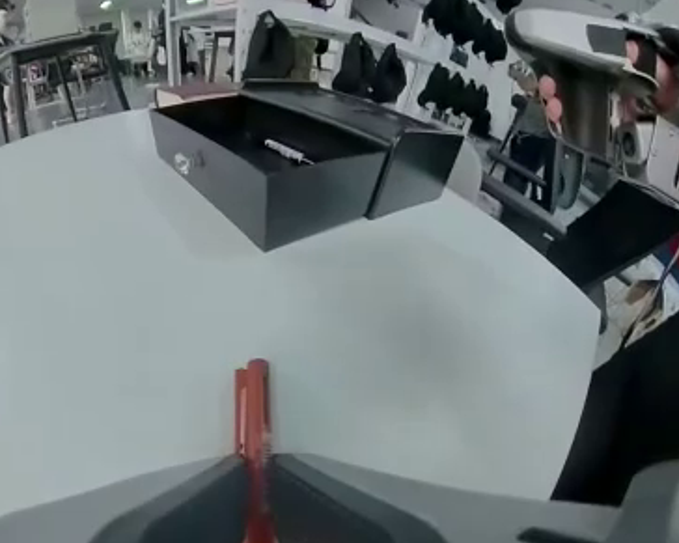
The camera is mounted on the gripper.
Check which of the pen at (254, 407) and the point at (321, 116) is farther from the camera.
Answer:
point at (321, 116)
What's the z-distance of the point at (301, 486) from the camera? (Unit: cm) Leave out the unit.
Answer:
7.5
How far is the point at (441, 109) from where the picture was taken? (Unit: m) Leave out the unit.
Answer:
1.613
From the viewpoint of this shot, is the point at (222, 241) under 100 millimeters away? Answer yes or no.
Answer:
No
